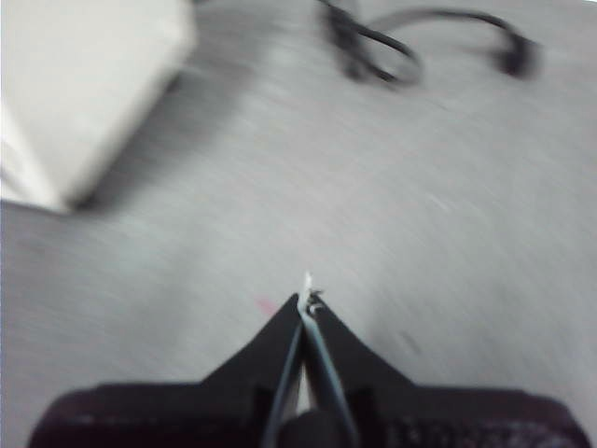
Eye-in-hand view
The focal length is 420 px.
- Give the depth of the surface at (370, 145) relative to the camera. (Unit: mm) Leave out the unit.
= 360
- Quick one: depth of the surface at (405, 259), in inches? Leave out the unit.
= 11.3
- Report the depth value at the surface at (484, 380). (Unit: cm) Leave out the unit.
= 24.0
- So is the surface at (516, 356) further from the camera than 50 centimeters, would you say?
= No.
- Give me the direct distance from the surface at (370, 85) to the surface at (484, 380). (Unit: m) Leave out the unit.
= 0.287
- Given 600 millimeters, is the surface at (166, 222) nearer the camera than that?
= Yes.
